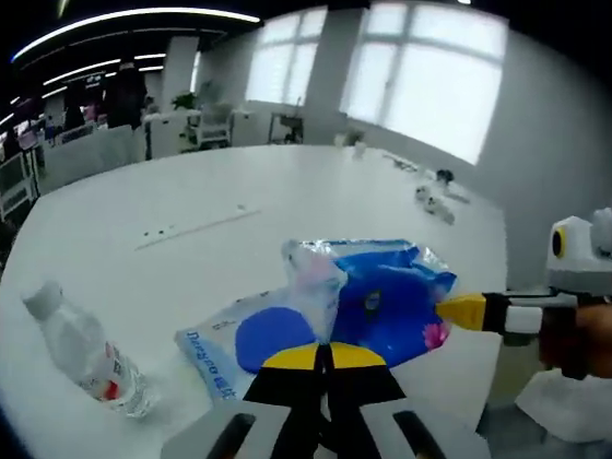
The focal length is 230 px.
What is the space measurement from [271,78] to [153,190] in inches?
143.57

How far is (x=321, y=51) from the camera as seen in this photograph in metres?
2.472

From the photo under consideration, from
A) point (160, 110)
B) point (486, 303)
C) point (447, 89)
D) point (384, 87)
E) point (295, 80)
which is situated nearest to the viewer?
point (486, 303)

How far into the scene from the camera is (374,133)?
2.370 metres

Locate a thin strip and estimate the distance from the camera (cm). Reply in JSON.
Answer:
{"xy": [197, 227], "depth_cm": 43.3}

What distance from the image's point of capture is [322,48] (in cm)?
244.6

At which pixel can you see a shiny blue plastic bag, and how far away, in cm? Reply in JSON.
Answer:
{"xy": [386, 303], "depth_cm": 14.4}

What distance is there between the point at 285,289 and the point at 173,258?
203mm

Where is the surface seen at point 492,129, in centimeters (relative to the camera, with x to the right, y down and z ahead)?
(164.9, -94.5, 143.9)

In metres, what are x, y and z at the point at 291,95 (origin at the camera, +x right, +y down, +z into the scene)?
(-0.240, -2.023, 3.085)

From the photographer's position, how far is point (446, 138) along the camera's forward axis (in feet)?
5.928

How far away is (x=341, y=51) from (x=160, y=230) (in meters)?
3.018

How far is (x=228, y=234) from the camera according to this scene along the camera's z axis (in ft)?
1.419

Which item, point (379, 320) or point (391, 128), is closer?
point (379, 320)

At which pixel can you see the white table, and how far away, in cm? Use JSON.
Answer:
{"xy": [271, 188], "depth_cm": 65.6}

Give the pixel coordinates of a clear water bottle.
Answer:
(86, 353)

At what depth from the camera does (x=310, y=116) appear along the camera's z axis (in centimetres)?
137.7

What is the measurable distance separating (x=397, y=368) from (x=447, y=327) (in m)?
0.134

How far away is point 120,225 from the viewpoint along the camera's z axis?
1.274 ft

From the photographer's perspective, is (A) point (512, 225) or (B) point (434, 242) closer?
(B) point (434, 242)

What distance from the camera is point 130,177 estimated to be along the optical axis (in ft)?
1.978
